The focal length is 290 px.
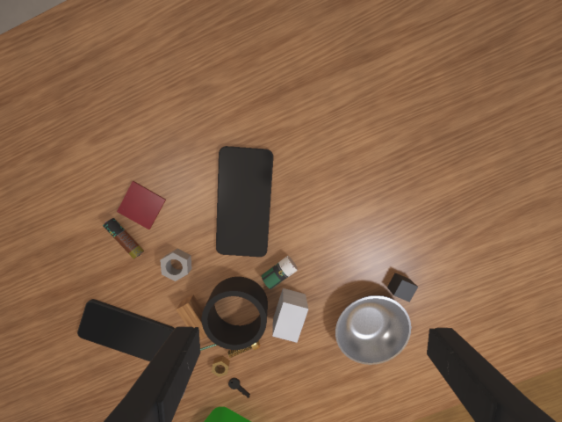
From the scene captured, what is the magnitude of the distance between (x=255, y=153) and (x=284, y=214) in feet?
0.32

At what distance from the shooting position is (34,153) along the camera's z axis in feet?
1.34

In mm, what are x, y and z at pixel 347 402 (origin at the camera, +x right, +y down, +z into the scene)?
(114, 328, 493)

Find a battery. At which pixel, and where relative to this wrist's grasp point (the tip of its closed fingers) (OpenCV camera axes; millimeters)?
(279, 272), offset (-13, 47, 323)

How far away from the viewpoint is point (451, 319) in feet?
1.53

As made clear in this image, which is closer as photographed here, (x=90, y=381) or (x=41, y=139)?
(x=41, y=139)

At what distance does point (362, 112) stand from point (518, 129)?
8.86 inches

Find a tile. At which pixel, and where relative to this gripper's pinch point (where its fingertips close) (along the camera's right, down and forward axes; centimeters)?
(140, 205), offset (-21.5, -5.2, 32.3)

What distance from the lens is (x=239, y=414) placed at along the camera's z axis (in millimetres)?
496

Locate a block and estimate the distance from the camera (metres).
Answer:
[290,315], 0.412 metres

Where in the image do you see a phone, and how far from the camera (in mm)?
(243, 200), 416 mm

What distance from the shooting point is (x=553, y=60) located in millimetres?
391

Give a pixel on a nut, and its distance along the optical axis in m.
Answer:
(170, 269), 0.433 m

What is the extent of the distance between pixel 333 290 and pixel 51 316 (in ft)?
1.47

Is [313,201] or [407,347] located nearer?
[313,201]

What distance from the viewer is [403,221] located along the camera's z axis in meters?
0.43

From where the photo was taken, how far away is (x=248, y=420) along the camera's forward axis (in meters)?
0.50

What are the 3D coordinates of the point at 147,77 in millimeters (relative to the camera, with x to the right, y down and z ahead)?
(-180, -180, 390)

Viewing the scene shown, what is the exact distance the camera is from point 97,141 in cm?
40.5

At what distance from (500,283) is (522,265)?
4.3 centimetres

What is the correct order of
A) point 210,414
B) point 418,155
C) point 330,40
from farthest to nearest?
1. point 210,414
2. point 418,155
3. point 330,40

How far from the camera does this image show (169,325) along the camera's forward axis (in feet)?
1.50
